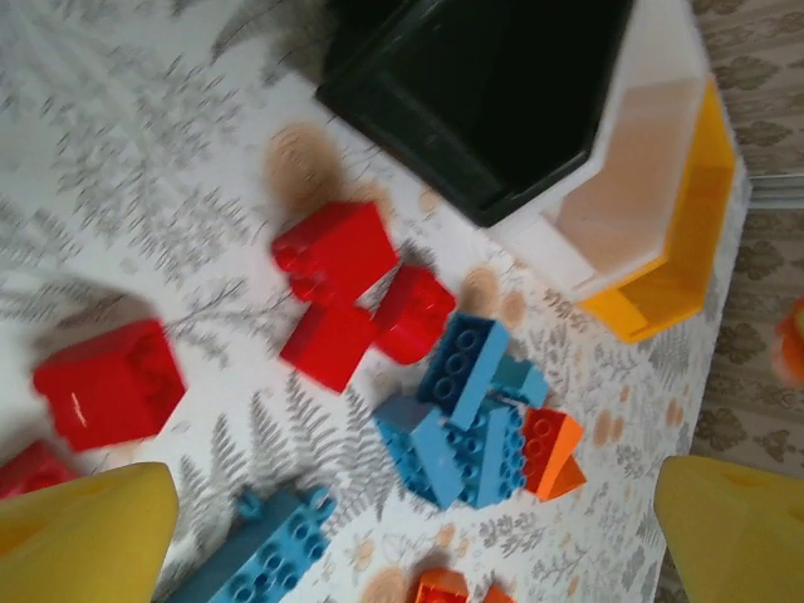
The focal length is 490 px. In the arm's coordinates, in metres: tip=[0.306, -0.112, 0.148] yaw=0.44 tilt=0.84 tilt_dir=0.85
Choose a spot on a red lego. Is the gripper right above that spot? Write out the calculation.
Red lego: pixel (113, 386)
Going straight down, the gripper lands at: (175, 363)
Gap right in the picture ≈ -0.025 m
Gap up in the picture ≈ 0.001 m
Picture right, in the arm's axes = (cos(yaw), sin(yaw)) = (cos(0.44), sin(0.44)) = (0.905, 0.426)
Picture up, in the arm's axes = (-sin(yaw), cos(yaw)) = (-0.426, 0.905)
Move = gap right × picture right + gap up × picture up = -0.025 × (0.905, 0.426) + 0.001 × (-0.426, 0.905) = (-0.023, -0.010) m
Goal = tip + move = (0.306, -0.112) + (-0.023, -0.010) = (0.283, -0.122) m
Distance to move = √((-0.023)² + (-0.010)²) = 0.025 m
Lined up (within 0.02 m)? 0.025 ≥ 0.02, so no
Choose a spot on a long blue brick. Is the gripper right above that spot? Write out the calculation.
Long blue brick: pixel (456, 382)
Going straight down, the gripper lands at: (175, 363)
Gap right in the picture ≈ 0.149 m
Gap up in the picture ≈ -0.041 m
Picture right, in the arm's axes = (cos(yaw), sin(yaw)) = (cos(0.44), sin(0.44)) = (0.905, 0.426)
Picture up, in the arm's axes = (-sin(yaw), cos(yaw)) = (-0.426, 0.905)
Move = gap right × picture right + gap up × picture up = 0.149 × (0.905, 0.426) + (-0.041) × (-0.426, 0.905) = (0.152, 0.026) m
Goal = tip + move = (0.306, -0.112) + (0.152, 0.026) = (0.458, -0.086) m
Distance to move = √(0.152² + 0.026²) = 0.154 m
Lined up (within 0.02 m)? 0.154 ≥ 0.02, so no
